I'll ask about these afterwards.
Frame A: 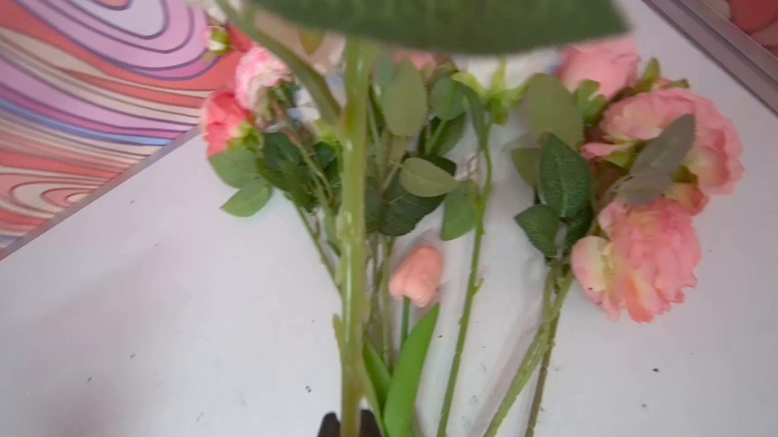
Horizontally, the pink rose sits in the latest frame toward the right.
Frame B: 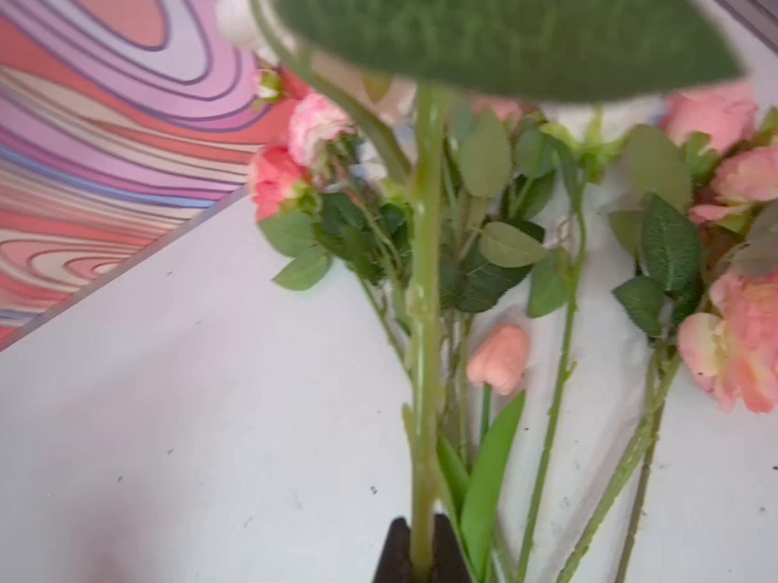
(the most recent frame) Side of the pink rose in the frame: right.
